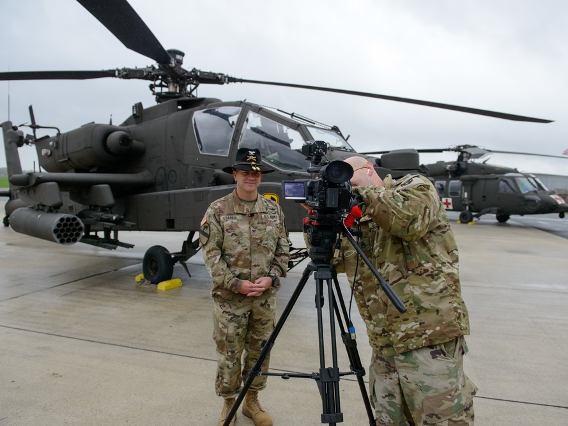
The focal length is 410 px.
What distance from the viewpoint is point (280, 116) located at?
5648mm

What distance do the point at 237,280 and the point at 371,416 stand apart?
1.08 meters

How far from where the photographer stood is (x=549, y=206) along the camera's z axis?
14.7m

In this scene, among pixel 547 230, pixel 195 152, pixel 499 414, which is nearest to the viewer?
pixel 499 414

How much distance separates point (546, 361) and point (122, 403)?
3431mm

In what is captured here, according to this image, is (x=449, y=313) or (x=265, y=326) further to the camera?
(x=265, y=326)

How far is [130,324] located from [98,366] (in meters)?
1.03

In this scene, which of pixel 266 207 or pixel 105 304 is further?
pixel 105 304

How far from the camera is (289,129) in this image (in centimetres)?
556

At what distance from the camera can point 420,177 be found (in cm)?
192

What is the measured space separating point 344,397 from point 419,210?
5.78 feet

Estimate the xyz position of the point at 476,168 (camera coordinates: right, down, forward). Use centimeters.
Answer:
(795, -184, 1652)

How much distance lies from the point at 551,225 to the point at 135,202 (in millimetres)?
17293

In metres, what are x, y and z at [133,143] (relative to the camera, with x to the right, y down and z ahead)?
(-2.49, -1.15, 6.80)

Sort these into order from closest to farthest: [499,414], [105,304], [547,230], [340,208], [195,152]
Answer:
[340,208] < [499,414] < [105,304] < [195,152] < [547,230]

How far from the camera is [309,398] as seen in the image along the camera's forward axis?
2.89 metres

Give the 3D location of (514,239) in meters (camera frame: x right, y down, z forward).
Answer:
(6.82, 0.80, 11.86)

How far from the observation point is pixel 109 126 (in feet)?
22.7

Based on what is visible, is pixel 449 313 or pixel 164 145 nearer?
pixel 449 313

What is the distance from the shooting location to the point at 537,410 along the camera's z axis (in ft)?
8.87

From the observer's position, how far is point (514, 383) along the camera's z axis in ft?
10.1

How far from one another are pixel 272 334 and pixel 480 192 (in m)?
16.4

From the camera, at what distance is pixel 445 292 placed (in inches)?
72.4
